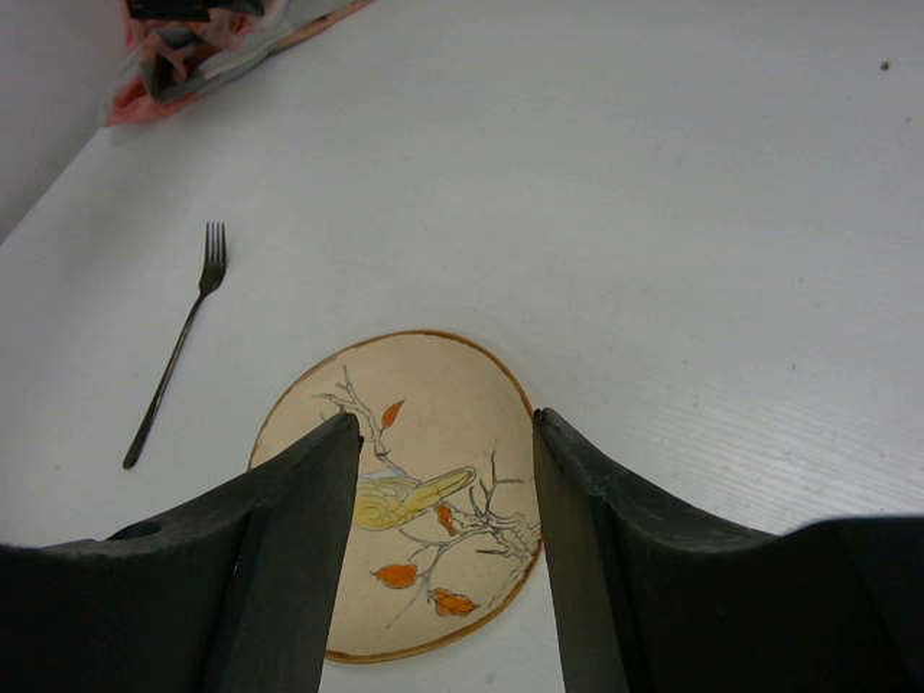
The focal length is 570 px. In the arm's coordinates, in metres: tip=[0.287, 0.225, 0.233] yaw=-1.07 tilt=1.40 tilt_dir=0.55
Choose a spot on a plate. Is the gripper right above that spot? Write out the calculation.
Plate: at (443, 545)
Spot straight below the gripper: (554, 557)
Offset right in the image ≈ -0.063 m
Offset up in the image ≈ 0.008 m
Image right, in the arm's axes = (cos(yaw), sin(yaw)) = (cos(-1.07), sin(-1.07)) = (0.480, -0.877)
Image up, in the arm's axes = (-sin(yaw), cos(yaw)) = (0.877, 0.480)
Move = offset right * image right + offset up * image up = -0.063 * (0.480, -0.877) + 0.008 * (0.877, 0.480) = (-0.023, 0.059) m
Goal = tip + move = (0.287, 0.225) + (-0.023, 0.059) = (0.264, 0.284) m
Distance to move = sqrt((-0.023)^2 + 0.059^2) = 0.063 m
Lined up (within 0.02 m)? 0.063 >= 0.02, so no
